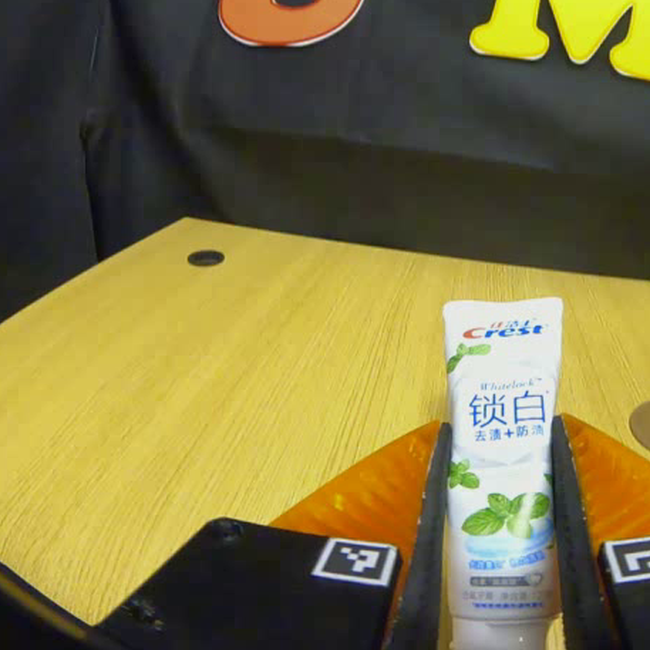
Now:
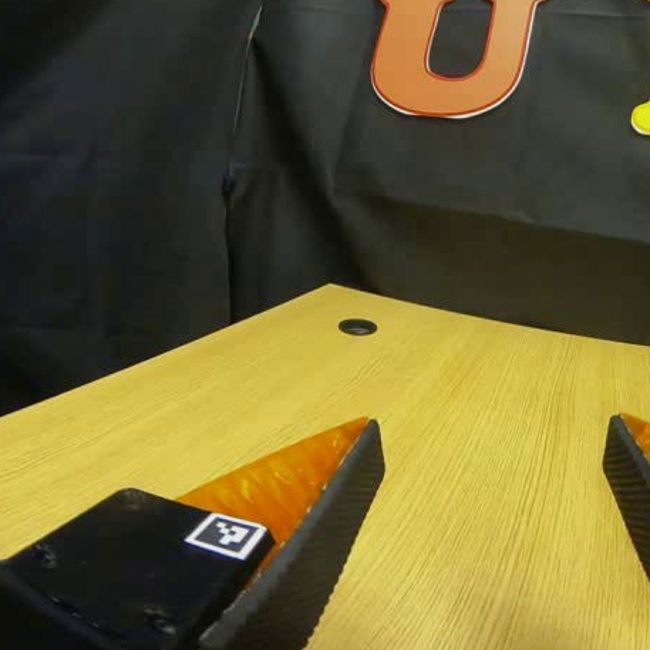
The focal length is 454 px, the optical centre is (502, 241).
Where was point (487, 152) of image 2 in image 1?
[327, 78]
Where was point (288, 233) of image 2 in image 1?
[143, 173]
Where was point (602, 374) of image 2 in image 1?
[442, 292]
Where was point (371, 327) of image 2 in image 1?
[219, 257]
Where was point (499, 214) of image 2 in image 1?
[336, 138]
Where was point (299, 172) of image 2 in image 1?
[151, 112]
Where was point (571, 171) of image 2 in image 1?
[405, 93]
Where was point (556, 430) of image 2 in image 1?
[383, 348]
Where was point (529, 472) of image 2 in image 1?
[352, 390]
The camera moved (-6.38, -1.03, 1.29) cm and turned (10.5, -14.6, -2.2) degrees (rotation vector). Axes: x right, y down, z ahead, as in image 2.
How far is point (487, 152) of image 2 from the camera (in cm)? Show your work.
In image 1: (327, 78)
Lens distortion: too large to triangulate
Depth by eye ~ 63.9 cm
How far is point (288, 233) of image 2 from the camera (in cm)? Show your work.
In image 1: (143, 173)
Lens distortion: too large to triangulate
Depth by eye ~ 72.1 cm
